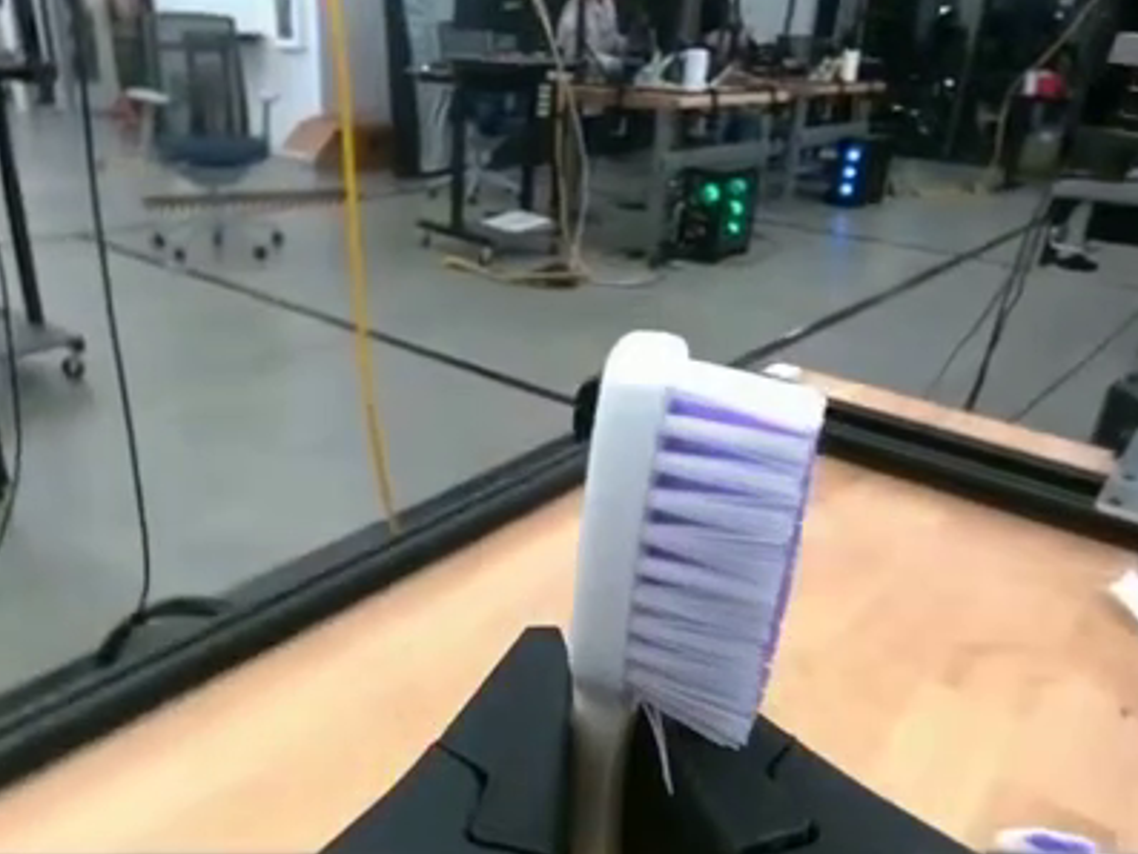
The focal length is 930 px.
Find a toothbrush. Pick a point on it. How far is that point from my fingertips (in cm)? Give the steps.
Where the fingertips would meet: pixel (575, 658), depth ~ 11.0 cm
Toothbrush: pixel (706, 428), depth ~ 7.6 cm
Forward = object depth - fingertip depth = 7.6 - 11.0 = -3.4 cm
Right of the fingertips ~ 0.8 cm
Down from the fingertips ~ -2.5 cm
Distance = sqrt(forward**2 + right**2 + down**2) = sqrt((-3.4)**2 + 0.8**2 + (-2.5)**2) = 4.3 cm
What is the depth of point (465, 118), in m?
5.125
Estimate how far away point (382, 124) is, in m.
6.220
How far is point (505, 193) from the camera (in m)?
5.517
